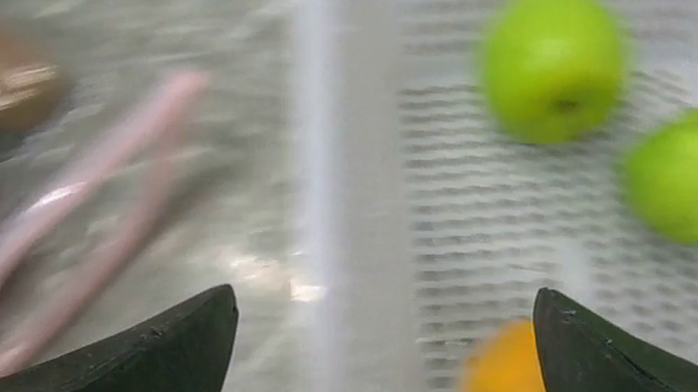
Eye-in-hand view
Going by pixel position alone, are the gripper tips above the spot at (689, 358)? Yes
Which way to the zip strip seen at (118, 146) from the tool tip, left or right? left
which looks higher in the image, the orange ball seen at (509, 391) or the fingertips The fingertips
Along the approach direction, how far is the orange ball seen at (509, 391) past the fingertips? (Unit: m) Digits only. 0.027
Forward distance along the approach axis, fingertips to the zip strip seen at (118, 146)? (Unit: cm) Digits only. 15.8
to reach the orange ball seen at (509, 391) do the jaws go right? Yes
